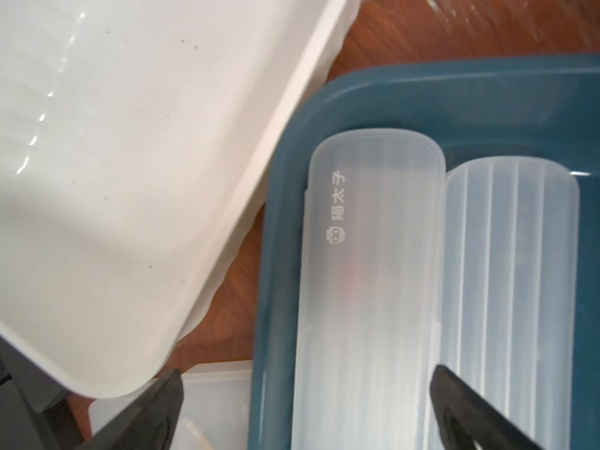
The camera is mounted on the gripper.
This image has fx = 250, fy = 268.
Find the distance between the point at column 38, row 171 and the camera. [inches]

9.1 in

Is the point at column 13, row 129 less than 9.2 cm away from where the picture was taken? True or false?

False

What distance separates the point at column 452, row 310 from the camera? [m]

0.152 m

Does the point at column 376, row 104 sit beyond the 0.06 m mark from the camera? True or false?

True

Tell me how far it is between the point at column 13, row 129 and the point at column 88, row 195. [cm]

6.7 cm

